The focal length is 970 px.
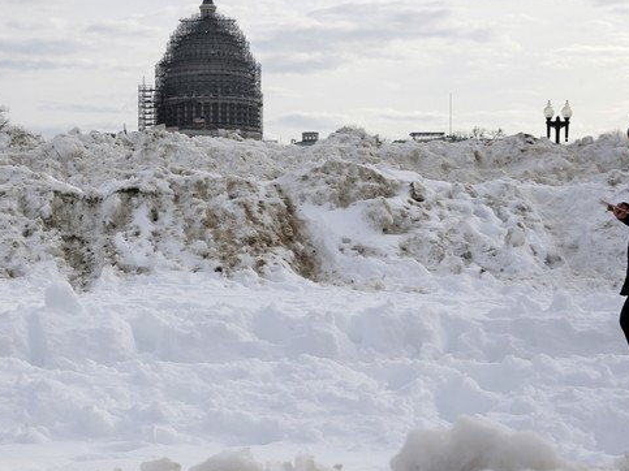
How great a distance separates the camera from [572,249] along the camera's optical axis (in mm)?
13475

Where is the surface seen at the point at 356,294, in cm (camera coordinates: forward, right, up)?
(974, 41, -59)

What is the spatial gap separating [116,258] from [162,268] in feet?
2.00

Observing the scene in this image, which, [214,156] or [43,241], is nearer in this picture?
[43,241]

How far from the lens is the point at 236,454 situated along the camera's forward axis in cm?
307

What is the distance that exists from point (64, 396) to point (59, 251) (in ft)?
21.4

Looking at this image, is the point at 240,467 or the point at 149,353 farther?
the point at 149,353

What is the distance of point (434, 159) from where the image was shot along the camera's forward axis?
77.4 feet

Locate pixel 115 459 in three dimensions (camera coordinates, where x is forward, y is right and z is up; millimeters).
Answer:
(3723, -770, -869)

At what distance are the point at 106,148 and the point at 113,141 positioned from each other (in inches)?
50.2

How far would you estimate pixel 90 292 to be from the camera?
364 inches

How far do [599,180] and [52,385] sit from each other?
13.5 m

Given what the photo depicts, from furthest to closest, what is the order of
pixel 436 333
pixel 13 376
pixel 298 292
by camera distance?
pixel 298 292 > pixel 436 333 > pixel 13 376

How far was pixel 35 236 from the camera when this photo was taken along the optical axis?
11.0 metres

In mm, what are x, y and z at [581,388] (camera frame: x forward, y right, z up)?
(4931, 1302, -748)

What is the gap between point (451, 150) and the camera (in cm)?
2497

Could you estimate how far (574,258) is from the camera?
1321 cm

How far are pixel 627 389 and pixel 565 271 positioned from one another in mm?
7747

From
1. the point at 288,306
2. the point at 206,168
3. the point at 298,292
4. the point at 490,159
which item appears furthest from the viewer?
the point at 490,159

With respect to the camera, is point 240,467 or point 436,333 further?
point 436,333

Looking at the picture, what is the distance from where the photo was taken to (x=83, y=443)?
408cm

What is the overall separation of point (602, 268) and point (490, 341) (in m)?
6.81

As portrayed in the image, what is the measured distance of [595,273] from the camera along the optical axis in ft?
41.3
